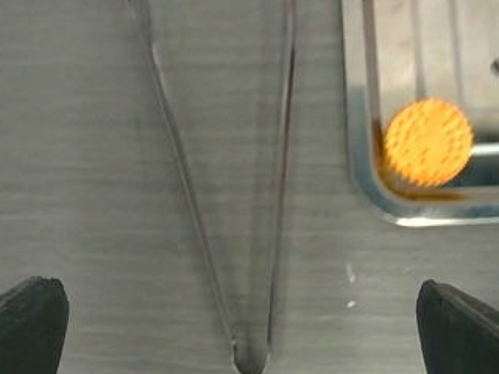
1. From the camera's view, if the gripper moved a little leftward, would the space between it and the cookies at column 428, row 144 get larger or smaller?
Larger
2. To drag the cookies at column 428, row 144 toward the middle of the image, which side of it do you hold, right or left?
Left
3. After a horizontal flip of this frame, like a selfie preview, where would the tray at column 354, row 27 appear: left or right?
Left
